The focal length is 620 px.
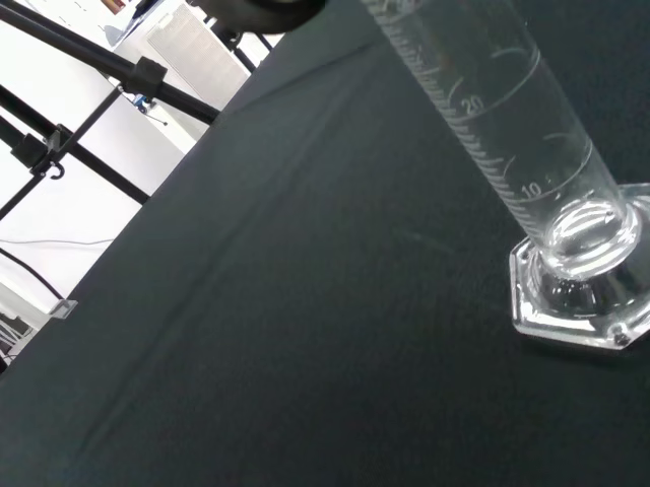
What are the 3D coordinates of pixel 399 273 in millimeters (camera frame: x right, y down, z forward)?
(30, 12, 255)

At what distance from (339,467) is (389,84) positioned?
27.1 cm

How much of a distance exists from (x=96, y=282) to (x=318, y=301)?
32.0cm

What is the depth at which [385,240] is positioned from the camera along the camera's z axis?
11.02 inches

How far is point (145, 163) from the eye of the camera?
109.88 inches

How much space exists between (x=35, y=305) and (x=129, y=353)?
2.663 meters

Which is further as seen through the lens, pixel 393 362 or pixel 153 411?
pixel 153 411

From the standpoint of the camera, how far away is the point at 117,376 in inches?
14.51

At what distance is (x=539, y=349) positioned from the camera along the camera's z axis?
7.24 inches

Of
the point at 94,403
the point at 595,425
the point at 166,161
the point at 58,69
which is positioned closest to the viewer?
the point at 595,425

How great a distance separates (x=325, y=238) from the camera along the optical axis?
318mm

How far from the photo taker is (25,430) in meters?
0.406

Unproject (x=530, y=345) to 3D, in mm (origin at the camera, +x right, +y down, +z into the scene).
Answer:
(61, 30, 187)

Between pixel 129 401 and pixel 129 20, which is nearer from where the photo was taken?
pixel 129 401

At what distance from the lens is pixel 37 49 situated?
2.317 meters

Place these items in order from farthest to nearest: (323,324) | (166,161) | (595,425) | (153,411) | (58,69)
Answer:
(166,161), (58,69), (153,411), (323,324), (595,425)

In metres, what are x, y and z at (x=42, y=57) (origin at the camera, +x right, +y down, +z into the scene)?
(-1.060, -0.697, 2.324)

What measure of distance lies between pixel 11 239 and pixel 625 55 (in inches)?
93.42

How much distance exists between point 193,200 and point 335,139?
168mm

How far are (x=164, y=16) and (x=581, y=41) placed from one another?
9.074 feet

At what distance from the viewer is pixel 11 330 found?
283.4cm

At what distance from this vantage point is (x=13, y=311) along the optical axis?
2842 mm

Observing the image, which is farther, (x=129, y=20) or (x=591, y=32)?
(x=129, y=20)
